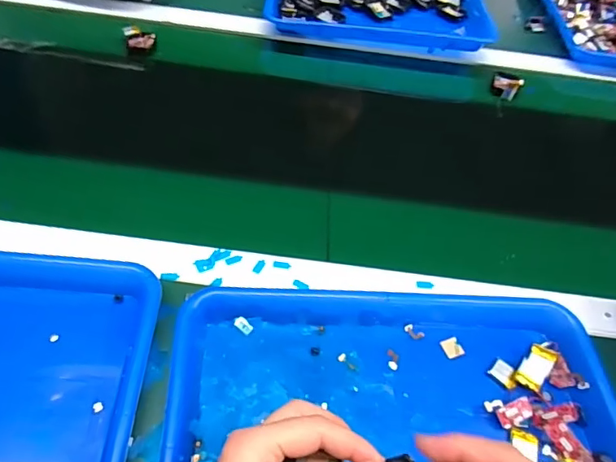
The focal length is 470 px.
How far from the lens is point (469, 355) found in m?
0.401

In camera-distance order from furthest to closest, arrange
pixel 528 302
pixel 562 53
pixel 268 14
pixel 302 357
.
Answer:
pixel 562 53 > pixel 268 14 > pixel 528 302 > pixel 302 357

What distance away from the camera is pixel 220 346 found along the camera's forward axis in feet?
1.215

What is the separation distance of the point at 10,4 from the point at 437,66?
0.663 metres

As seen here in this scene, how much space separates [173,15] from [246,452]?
2.063 feet

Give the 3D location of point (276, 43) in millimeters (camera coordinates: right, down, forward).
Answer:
(-50, -282, 721)

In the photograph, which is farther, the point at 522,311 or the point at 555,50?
the point at 555,50

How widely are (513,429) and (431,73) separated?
1.719 ft

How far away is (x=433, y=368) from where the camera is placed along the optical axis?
0.390 m

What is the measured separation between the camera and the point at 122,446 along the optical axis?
0.297 m

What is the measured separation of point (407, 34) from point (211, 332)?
0.535 metres

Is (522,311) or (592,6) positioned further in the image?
(592,6)

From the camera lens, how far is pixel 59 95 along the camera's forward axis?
1625 mm

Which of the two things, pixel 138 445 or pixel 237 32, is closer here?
pixel 138 445

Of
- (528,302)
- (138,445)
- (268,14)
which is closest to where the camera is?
(138,445)

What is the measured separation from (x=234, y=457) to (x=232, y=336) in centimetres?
14.7

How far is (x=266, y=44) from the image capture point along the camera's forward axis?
72.4 centimetres

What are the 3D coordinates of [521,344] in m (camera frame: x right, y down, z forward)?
(0.177, 0.095, 0.406)

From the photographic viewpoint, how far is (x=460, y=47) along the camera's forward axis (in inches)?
27.15

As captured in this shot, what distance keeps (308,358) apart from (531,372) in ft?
0.588

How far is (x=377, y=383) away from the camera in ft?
1.228

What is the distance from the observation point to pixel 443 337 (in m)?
0.408

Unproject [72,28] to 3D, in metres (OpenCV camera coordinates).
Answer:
(-0.383, -0.329, 0.755)
